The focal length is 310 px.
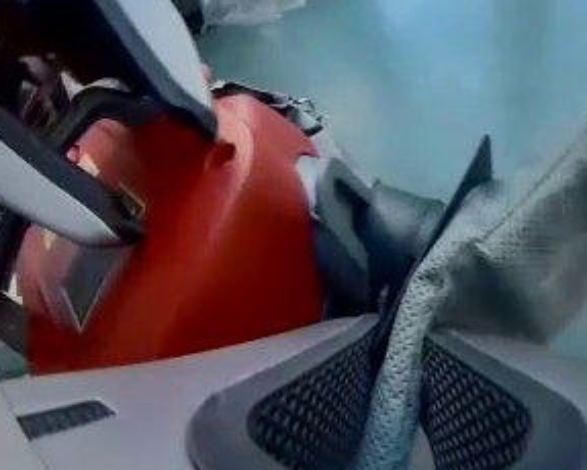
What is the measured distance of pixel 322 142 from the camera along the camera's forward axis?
203 millimetres

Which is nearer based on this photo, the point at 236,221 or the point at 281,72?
the point at 236,221

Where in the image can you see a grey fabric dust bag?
(563, 207)

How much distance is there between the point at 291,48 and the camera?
87.7cm

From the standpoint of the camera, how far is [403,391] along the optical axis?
100 millimetres

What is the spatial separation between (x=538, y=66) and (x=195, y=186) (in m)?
0.739

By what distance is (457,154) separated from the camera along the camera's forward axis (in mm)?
520

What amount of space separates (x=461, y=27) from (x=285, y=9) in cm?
68.4

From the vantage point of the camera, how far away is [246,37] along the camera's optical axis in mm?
1025

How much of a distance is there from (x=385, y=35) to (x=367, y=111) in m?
0.273

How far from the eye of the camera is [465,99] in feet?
1.764

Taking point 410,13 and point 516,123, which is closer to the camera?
point 516,123

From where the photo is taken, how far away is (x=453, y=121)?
1.773 ft

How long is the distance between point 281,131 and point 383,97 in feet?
1.917

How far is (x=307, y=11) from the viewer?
3.005 ft

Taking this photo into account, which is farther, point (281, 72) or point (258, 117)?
point (281, 72)

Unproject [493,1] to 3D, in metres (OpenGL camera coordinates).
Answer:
(0.514, 0.637, -0.558)

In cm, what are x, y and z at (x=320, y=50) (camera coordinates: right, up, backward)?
(5.1, 53.7, -81.0)
